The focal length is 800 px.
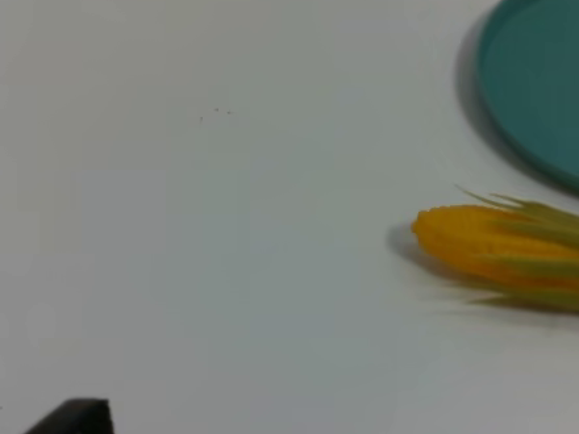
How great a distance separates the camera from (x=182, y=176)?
1.696 feet

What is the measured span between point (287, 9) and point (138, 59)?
0.401 feet

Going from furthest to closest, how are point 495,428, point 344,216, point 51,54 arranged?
point 51,54 > point 344,216 > point 495,428

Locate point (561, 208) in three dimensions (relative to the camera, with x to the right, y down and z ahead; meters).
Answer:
(0.167, -0.005, 0.484)

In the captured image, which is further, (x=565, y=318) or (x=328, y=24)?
(x=328, y=24)

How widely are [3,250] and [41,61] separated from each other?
17.8 cm

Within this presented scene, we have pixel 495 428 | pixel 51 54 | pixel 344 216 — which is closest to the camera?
pixel 495 428

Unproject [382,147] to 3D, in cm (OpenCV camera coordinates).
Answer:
(6.1, -4.5, 52.4)

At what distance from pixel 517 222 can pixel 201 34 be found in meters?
0.30

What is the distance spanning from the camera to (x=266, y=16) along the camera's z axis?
0.62 m

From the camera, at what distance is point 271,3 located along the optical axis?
0.64 m

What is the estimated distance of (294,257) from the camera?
469mm

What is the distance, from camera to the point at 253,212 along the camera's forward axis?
0.49 m

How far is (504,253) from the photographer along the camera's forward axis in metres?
0.42

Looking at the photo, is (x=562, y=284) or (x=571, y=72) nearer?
(x=562, y=284)

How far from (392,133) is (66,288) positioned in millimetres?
228

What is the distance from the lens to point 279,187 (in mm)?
506

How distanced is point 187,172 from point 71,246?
3.38 inches

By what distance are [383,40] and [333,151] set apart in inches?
4.85

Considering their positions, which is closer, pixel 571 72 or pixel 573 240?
pixel 573 240

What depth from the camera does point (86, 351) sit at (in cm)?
43.5

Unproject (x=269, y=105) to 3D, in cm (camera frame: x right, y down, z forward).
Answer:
(-1.4, -7.7, 55.7)

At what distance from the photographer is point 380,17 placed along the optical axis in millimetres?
615
